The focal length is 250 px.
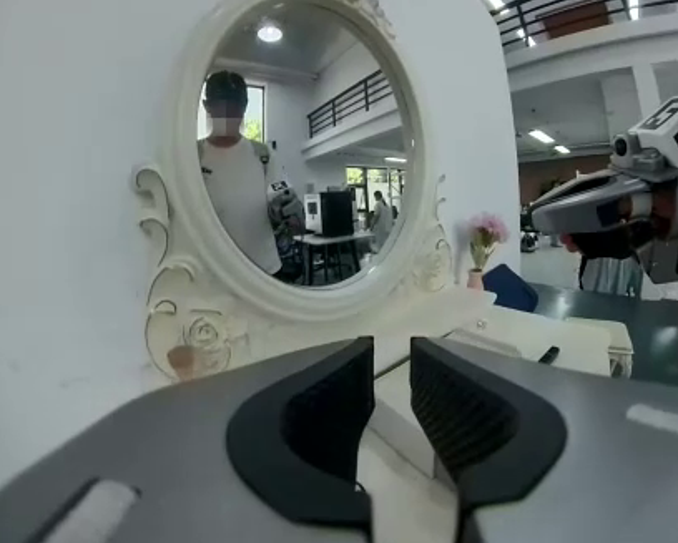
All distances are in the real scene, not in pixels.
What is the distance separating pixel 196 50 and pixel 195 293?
33.5 centimetres

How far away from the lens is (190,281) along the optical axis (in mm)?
335

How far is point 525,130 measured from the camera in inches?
124.44

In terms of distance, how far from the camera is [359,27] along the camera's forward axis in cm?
37.9

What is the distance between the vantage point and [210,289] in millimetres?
352

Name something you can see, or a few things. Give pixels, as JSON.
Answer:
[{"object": "oval mirror", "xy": [293, 132]}]

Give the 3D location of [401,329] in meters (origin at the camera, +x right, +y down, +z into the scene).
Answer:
(0.123, 0.121, 0.503)

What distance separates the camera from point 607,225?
13.0cm

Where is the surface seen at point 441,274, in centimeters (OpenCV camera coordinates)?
(26.3, 1.5, 62.1)

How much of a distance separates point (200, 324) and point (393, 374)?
293mm

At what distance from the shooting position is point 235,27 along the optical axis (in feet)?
0.87

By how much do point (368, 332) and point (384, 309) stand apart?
0.06m

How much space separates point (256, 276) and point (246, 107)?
26.3 centimetres

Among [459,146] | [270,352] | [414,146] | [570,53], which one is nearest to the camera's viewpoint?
[270,352]

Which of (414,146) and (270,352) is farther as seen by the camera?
(414,146)

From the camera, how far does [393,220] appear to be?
551 mm

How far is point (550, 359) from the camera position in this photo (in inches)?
15.96

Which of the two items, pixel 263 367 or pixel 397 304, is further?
pixel 397 304
